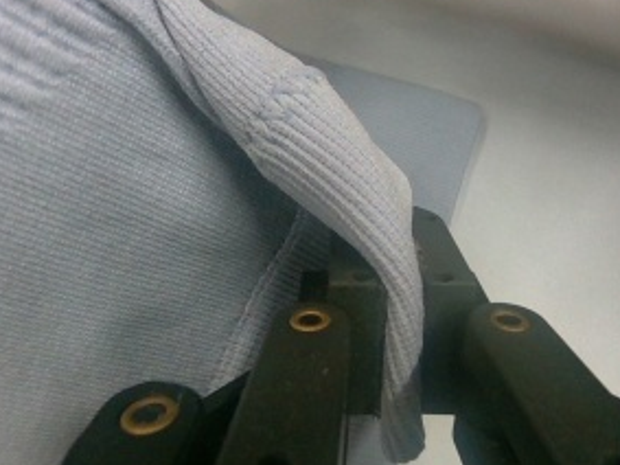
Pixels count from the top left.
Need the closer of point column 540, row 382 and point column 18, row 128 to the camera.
point column 540, row 382
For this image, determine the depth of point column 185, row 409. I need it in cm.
6.1
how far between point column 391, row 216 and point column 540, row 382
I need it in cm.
3.8
